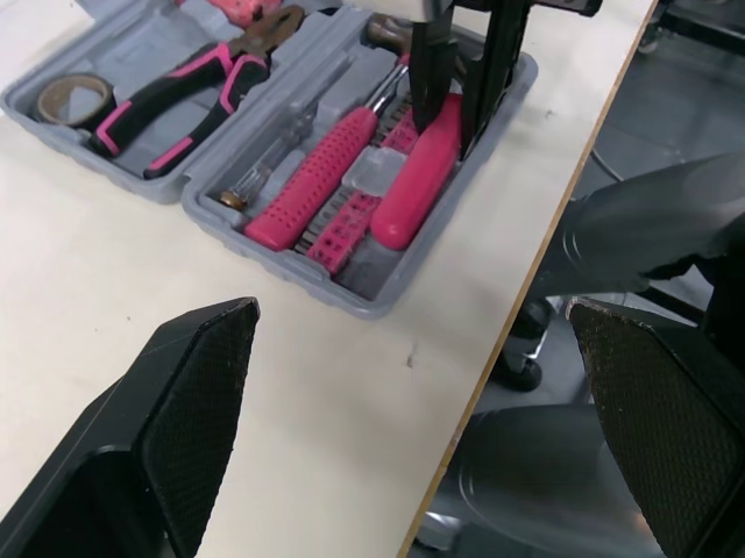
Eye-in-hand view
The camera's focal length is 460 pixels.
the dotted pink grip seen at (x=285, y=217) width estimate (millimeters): 22
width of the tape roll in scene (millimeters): 43
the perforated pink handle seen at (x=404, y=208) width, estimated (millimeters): 22
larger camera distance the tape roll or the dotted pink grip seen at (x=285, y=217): tape roll
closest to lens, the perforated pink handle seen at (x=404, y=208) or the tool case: perforated pink handle
